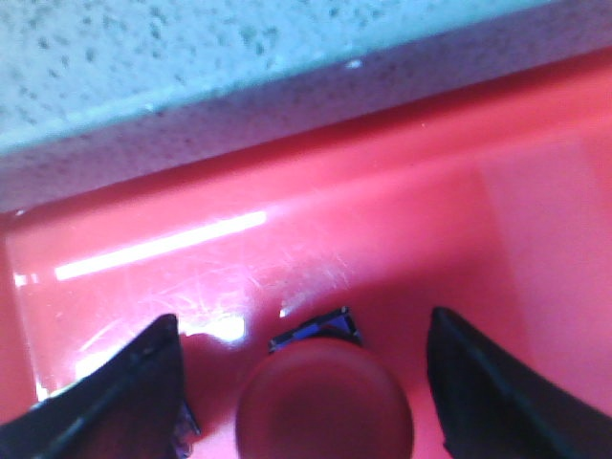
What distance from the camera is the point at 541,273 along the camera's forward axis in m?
0.172

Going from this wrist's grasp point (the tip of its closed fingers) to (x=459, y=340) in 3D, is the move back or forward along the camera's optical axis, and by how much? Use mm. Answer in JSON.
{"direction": "back", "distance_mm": 21}

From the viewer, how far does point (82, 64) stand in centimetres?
9.2

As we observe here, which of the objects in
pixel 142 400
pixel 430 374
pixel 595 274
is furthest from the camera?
pixel 595 274

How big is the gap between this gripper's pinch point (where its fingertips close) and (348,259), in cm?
6.5

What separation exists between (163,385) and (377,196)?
0.108m

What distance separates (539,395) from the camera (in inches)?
3.01

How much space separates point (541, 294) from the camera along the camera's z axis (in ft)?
0.563

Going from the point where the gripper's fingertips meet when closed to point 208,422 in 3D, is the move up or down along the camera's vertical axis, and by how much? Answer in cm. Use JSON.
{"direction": "down", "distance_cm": 4.4}

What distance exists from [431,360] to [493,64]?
73mm

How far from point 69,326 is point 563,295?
0.606ft

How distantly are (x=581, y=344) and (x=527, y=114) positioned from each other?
86mm

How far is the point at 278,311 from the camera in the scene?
178 mm

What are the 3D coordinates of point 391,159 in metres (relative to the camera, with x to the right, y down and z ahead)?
(0.034, -0.023, 0.180)

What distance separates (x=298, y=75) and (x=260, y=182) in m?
0.092

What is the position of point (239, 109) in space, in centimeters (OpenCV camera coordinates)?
(-1.4, -2.3, 10.2)

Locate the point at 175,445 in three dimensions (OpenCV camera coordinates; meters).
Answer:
(-0.046, 0.082, 0.172)

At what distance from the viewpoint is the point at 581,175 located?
175 millimetres

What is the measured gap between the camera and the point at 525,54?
0.115 m

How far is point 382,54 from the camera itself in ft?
0.307

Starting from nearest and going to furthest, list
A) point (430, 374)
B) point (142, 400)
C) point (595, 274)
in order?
point (142, 400) → point (430, 374) → point (595, 274)

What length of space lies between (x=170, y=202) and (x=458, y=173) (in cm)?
11.1

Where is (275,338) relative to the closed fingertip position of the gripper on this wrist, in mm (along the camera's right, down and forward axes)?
(-13, 12, 55)

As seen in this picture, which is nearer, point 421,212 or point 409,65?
point 409,65

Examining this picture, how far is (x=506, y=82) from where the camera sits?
17.7cm

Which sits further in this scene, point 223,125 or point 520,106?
point 520,106
